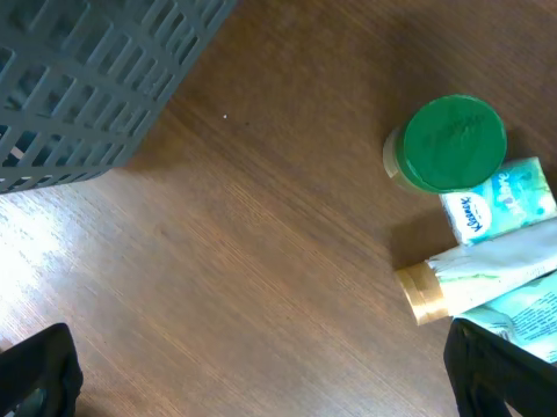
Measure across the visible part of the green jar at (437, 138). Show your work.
Real size ≈ 6.2 cm
Edges: (416, 113), (476, 184)
Size in the image = √((476 − 416)² + (184 − 113)²) = 93 px
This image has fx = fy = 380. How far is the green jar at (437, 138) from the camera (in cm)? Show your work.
Distance = focal length × real size ÷ size in the image = 380 × 6.2 ÷ 93 = 25.3 cm
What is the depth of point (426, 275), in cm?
30.3
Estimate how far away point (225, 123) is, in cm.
36.0
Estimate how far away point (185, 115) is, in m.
0.366
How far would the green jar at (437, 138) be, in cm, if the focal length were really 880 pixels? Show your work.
Distance = focal length × real size ÷ size in the image = 880 × 6.2 ÷ 93 = 58.7 cm
